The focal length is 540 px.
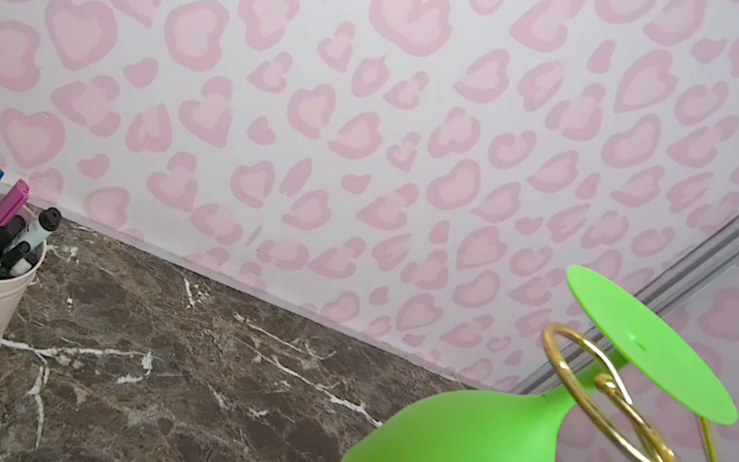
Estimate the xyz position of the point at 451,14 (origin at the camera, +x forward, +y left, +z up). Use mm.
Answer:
(627, -81, 219)

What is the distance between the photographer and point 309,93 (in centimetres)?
62.1

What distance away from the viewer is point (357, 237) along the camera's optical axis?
30.28 inches

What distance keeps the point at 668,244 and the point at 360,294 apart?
44.9 centimetres

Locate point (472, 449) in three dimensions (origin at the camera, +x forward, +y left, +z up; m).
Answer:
(0.289, -0.044, -0.096)

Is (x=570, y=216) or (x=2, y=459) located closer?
(x=2, y=459)

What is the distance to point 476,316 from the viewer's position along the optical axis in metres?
0.940

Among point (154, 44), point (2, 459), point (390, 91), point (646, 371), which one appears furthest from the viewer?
point (390, 91)

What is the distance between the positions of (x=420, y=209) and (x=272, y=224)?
19.9cm

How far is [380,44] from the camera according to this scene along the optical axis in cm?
61.6

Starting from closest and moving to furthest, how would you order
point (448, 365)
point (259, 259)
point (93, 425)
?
point (93, 425) < point (259, 259) < point (448, 365)

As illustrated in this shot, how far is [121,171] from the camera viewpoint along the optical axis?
1.935 feet

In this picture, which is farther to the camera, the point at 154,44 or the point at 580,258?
the point at 580,258

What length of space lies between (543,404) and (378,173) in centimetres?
45.2

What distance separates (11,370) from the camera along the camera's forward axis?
15.51 inches

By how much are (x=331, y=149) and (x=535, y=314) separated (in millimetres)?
469

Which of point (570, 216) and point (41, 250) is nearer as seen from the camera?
point (41, 250)

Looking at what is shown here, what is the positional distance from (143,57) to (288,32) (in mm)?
157

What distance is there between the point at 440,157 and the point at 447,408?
46.1 cm

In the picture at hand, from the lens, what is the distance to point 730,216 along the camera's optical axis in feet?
3.130

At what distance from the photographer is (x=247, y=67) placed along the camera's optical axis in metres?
0.575

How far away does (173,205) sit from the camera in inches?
25.23

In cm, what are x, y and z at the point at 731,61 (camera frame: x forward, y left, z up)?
(78.5, -40.1, 19.0)
